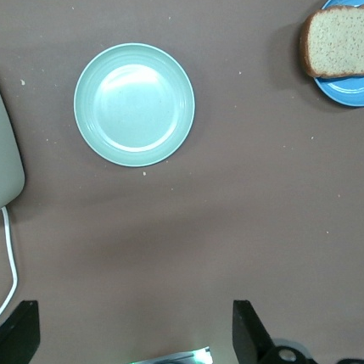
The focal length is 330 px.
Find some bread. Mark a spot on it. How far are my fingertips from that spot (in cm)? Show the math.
Where the fingertips would meet: pixel (137, 306), depth ≈ 16.4 cm
Bread: pixel (341, 42), depth ≈ 52.6 cm
Ahead = object depth - fingertip depth = 52.6 - 16.4 = 36.2 cm
Right of the fingertips ≈ 30.7 cm
Down from the fingertips ≈ -28.8 cm
Total distance = sqrt(ahead^2 + right^2 + down^2) = sqrt(36.2^2 + 30.7^2 + (-28.8)^2) = 55.5 cm
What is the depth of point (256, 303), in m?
0.670
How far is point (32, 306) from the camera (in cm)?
14.3
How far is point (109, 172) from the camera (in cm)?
58.7
